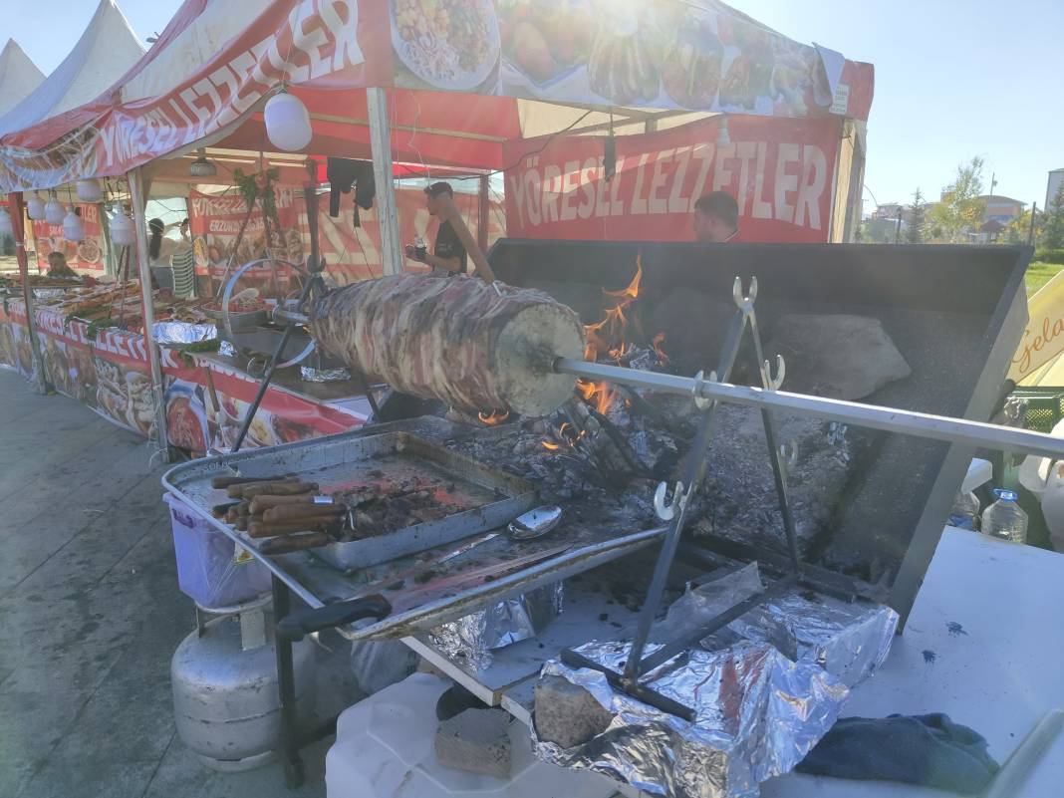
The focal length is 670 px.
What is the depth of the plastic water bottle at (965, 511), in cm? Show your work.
Endpoints: (964, 491), (964, 529)
Actual span ~ 20.9 cm
Span in the image = 529 - 491 = 38 px
Depth = focal length * actual span / span in the image = 670 * 20.9 / 38 = 368.5 cm
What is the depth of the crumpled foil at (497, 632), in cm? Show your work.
Endpoints: (434, 646), (564, 592)
Actual span ~ 36.6 cm
Span in the image = sqrt((564 - 434)**2 + (646 - 592)**2) = 141 px
Depth = focal length * actual span / span in the image = 670 * 36.6 / 141 = 173.9 cm
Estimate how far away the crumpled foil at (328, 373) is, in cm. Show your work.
Endpoints: (300, 374), (350, 376)
Actual span ~ 36.7 cm
Span in the image = sqrt((350 - 300)**2 + (376 - 374)**2) = 50 px
Depth = focal length * actual span / span in the image = 670 * 36.7 / 50 = 491.8 cm
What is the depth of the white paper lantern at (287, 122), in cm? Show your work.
Endpoints: (288, 92), (288, 153)
Actual span ~ 32.9 cm
Span in the image = 153 - 92 = 61 px
Depth = focal length * actual span / span in the image = 670 * 32.9 / 61 = 361.4 cm
